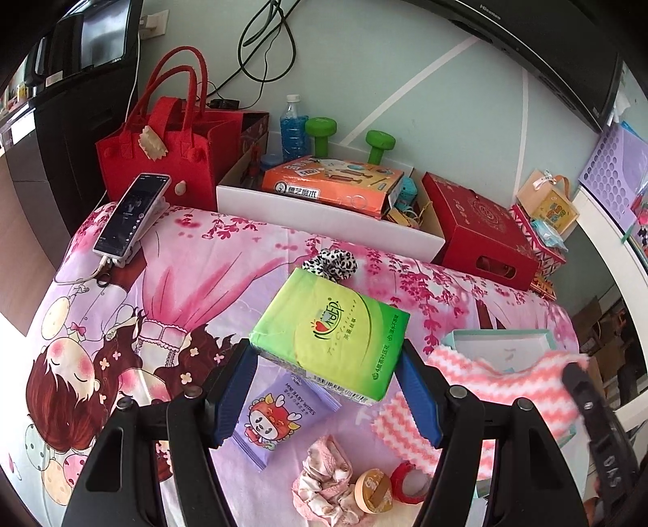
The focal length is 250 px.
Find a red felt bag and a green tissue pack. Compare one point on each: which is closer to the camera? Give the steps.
Red felt bag: pixel (203, 148), depth ~ 32.3 cm
Green tissue pack: pixel (329, 333), depth ~ 10.6 cm
Depths: 10.6 < 32.3
Answer: green tissue pack
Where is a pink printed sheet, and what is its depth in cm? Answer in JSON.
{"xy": [203, 275], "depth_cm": 30.2}
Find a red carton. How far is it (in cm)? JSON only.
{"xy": [487, 244], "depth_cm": 46.8}
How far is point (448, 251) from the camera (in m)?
0.48
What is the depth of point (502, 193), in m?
0.62
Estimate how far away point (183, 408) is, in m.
0.06
